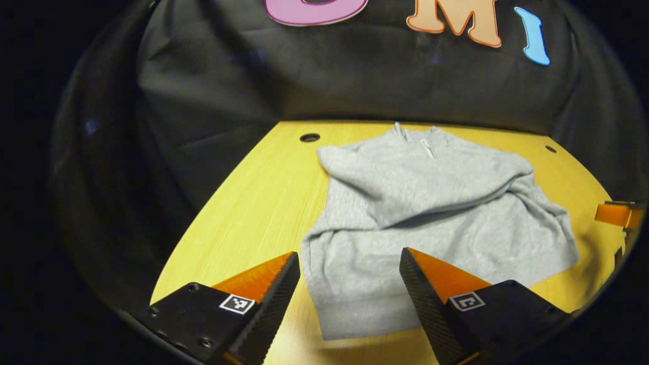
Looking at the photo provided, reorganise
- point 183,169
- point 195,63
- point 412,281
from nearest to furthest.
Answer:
point 412,281
point 195,63
point 183,169

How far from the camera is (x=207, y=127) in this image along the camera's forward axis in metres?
0.559

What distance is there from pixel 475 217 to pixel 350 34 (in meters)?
0.539

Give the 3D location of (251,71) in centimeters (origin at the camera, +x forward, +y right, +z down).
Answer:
(48.2, -22.6, -35.8)

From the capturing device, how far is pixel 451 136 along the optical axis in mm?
425

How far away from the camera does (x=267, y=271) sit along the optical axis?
0.379 feet

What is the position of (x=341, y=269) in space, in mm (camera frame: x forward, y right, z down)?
(221, 17, 119)

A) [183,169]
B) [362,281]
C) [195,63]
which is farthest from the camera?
[183,169]

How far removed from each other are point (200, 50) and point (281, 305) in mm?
691

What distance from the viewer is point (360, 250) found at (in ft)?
0.791

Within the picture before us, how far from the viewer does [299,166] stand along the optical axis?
16.14 inches

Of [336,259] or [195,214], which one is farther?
[195,214]

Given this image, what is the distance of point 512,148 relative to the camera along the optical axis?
40.7 centimetres

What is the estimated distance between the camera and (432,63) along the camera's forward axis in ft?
1.336

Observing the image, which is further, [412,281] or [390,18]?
[390,18]

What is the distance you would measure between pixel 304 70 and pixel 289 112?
163 mm

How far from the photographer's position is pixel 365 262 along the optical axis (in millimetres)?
226

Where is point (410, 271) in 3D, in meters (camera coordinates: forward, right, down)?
(0.113, 0.054, 0.068)

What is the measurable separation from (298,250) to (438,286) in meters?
0.199

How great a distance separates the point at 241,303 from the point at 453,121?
69.7 centimetres

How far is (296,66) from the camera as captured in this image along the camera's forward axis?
0.468 meters

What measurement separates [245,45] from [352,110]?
15.62 inches

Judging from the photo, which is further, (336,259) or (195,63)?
(195,63)
